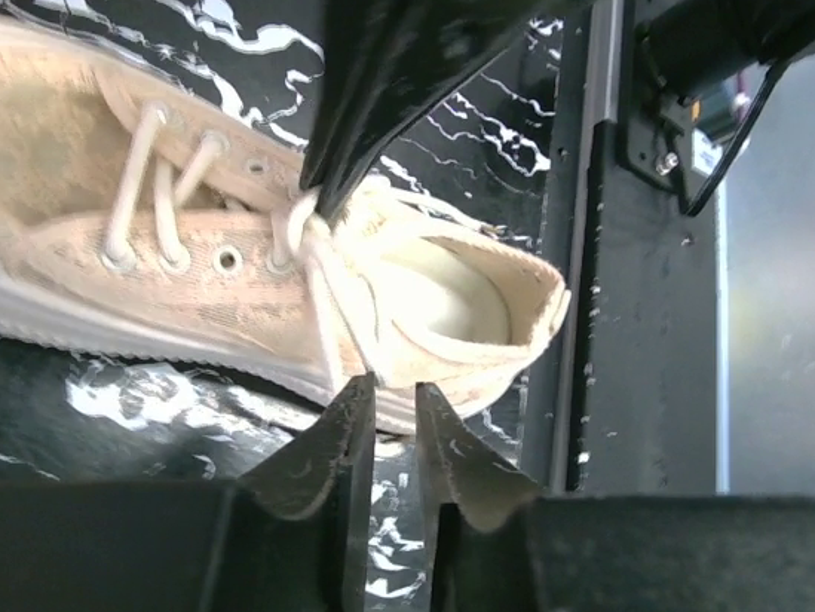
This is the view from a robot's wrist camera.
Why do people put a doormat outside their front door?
It lets people wipe dirt and water off their feet before they go inside.
Does the direction the gripper faces take it within 4.5 cm of the sneaker at pixel (94,256)? (yes/no)
no
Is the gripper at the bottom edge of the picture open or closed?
It is slightly open, with a narrow gap between its fingertips.
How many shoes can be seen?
Just one
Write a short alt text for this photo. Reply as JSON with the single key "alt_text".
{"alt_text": "A pale lace-up shoe on a shiny black surface, seen from a camera above black gripper fingers, with another black gripper at its laces."}
How much further along its pointing direction must the tool tip go to reach the level of the sneaker at pixel (94,256)? Answer in a sentence.
That'd be 3.6 cm.
